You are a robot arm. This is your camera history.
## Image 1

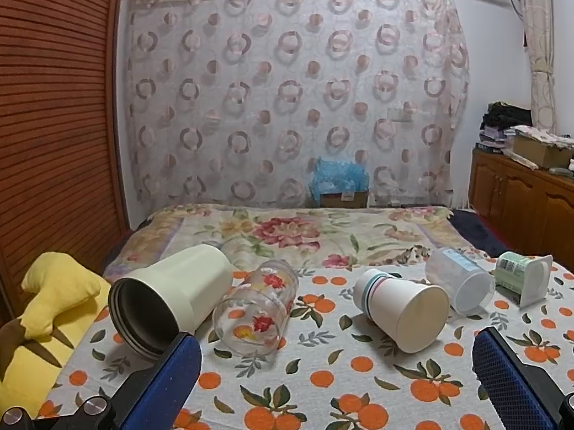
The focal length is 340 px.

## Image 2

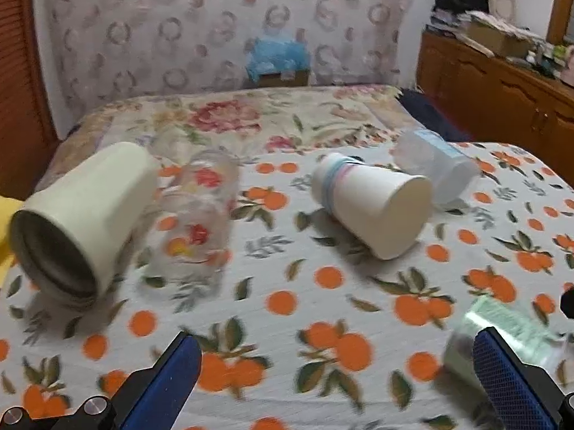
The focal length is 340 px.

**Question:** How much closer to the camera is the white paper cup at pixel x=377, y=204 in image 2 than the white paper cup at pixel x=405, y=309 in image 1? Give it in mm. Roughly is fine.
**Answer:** 60 millimeters.

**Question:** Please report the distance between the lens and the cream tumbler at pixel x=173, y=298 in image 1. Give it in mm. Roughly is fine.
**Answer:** 265 millimeters.

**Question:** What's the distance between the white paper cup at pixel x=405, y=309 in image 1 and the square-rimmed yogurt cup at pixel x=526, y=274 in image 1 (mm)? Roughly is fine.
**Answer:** 197 millimeters.

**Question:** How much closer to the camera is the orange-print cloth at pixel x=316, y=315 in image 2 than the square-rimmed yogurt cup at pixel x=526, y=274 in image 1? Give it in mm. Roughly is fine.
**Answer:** 150 millimeters.

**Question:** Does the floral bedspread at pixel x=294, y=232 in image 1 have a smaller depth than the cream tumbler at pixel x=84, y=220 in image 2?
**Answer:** No.

